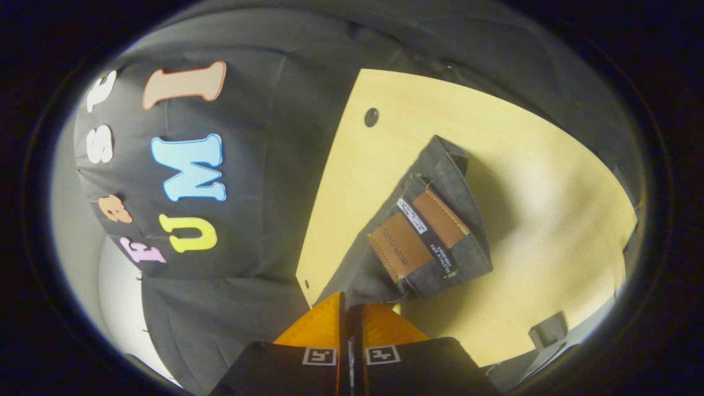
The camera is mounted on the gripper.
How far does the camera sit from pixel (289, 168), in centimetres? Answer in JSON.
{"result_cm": 81.4}
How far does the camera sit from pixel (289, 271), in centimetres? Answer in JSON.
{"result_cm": 135.9}
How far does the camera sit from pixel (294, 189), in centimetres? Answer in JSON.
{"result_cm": 89.7}
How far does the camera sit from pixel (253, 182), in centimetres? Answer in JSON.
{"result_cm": 77.8}
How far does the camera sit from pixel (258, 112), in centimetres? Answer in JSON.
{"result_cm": 60.1}
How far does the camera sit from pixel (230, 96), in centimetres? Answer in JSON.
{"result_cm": 51.1}
